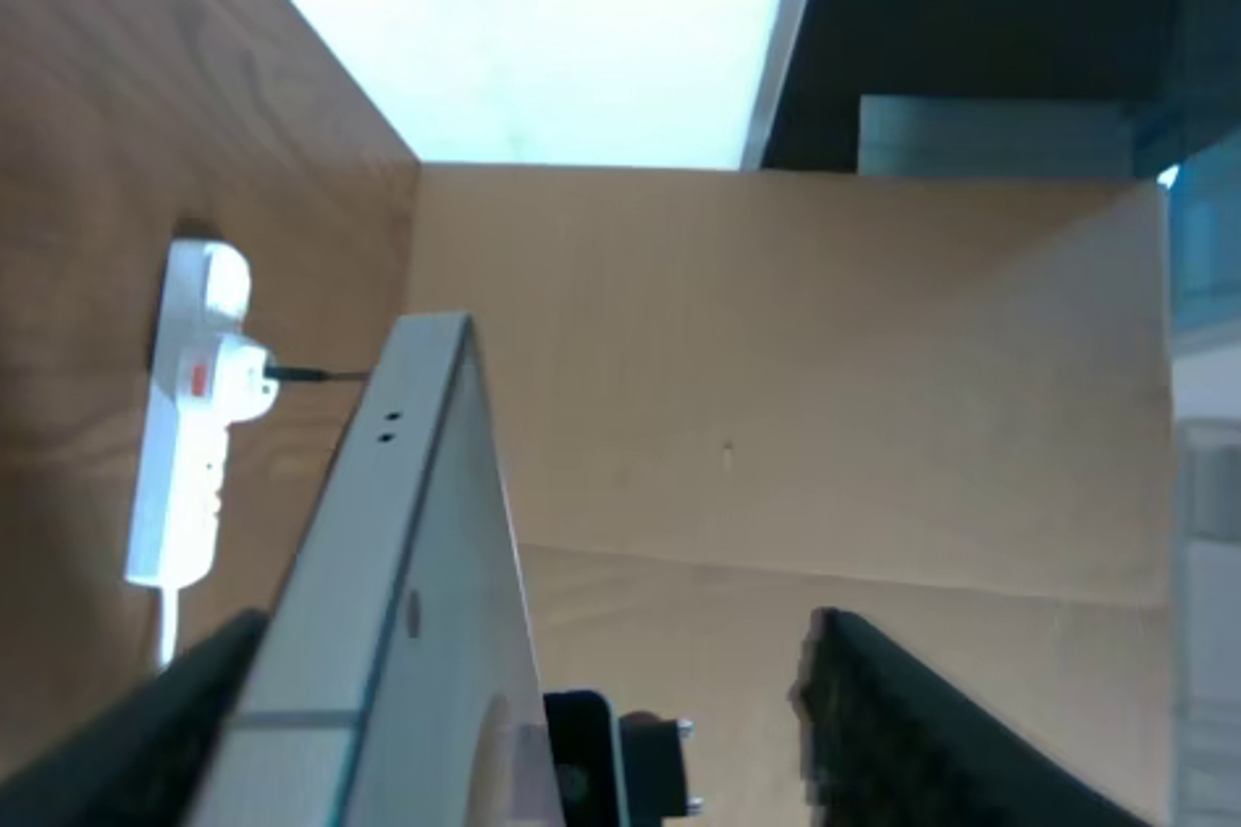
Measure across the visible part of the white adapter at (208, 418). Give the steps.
Actual size ≈ 20.7 cm
Opposite edges: (187, 583), (231, 248)
Size in pixels = √((231 - 187)² + (583 - 248)²) = 338 px
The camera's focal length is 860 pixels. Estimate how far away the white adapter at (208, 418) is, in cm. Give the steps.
Depth = focal length · actual size / size in pixels = 860 · 20.7 / 338 = 52.7 cm
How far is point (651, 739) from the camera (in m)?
0.218
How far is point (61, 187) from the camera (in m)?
0.424
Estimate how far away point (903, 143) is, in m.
0.871
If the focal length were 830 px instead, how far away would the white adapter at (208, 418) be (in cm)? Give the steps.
Depth = focal length · actual size / size in pixels = 830 · 20.7 / 338 = 50.8 cm
